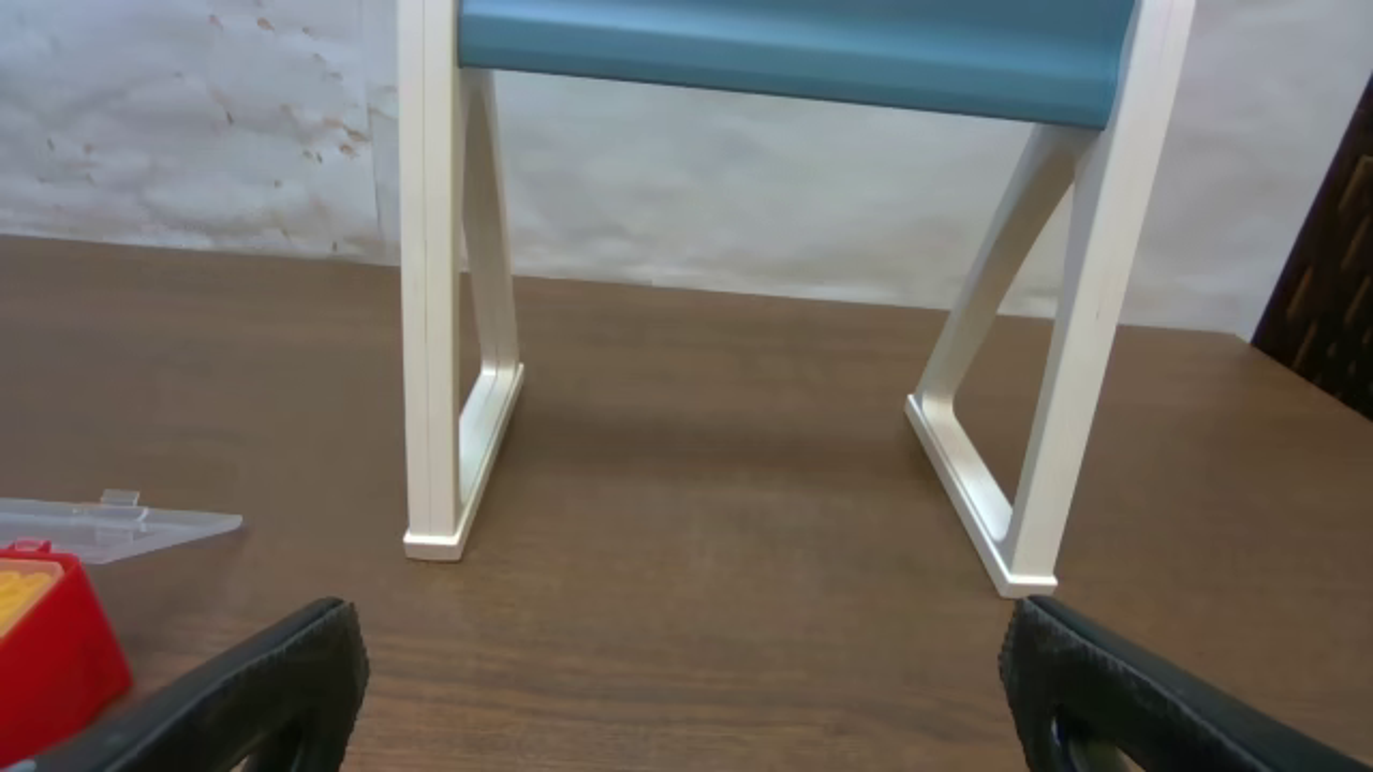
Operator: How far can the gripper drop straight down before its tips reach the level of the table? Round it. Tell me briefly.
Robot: To bring its tips level with the table, the hand must descend 0.17 metres.
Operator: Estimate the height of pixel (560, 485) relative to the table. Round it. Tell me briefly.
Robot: Measured up from the table, pixel (560, 485) is at 0.00 metres.
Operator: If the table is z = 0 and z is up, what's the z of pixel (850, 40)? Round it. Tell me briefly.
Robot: Relative to the table, the height of pixel (850, 40) is 0.23 metres.
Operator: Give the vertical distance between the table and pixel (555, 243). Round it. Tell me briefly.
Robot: Pixel (555, 243) is 0.03 metres above the table.
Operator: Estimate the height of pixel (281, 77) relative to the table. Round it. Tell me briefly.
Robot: Pixel (281, 77) is 0.15 metres above the table.
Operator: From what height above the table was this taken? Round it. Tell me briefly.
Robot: The lens's height over the table is 0.25 metres.
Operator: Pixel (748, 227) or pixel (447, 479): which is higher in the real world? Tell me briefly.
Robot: Of pixel (748, 227) and pixel (447, 479), pixel (748, 227) is higher.
